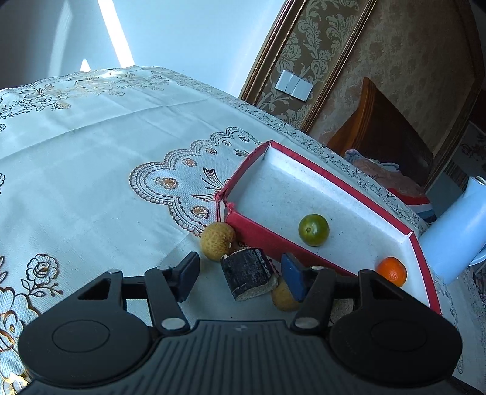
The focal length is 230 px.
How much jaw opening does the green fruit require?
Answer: ~35 mm
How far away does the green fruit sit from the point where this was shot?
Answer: ~225 mm
